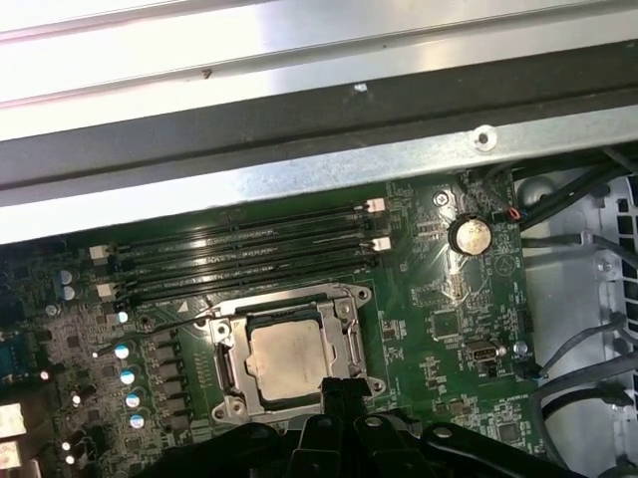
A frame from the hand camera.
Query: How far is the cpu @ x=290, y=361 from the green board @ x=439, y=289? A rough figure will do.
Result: approximately 96 mm
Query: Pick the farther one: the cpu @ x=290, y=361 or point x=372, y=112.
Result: the cpu @ x=290, y=361
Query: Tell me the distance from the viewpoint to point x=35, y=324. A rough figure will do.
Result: approximately 227 mm
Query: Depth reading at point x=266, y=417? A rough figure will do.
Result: approximately 226 mm
